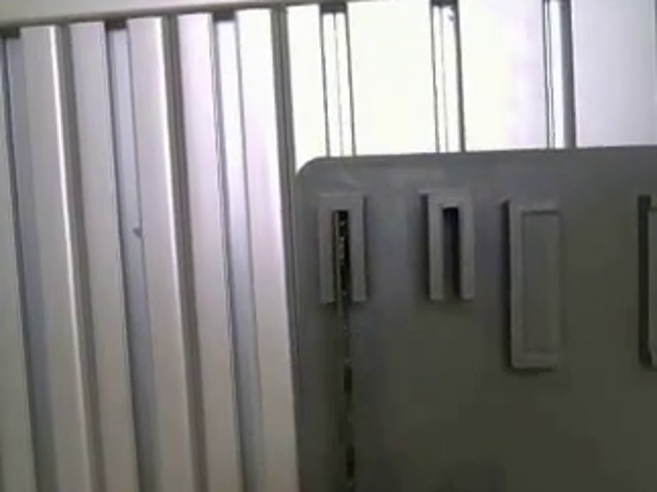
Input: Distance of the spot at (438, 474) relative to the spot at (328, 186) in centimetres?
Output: Around 11.2 cm.
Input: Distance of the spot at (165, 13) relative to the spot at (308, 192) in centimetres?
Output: Around 8.5 cm.
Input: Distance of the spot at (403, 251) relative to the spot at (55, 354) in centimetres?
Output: Around 13.7 cm.
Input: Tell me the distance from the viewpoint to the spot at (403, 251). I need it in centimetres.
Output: Around 28.6 cm.
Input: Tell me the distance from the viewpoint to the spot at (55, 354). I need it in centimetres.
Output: Around 30.0 cm.
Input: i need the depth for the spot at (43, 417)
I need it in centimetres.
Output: Around 30.2 cm.
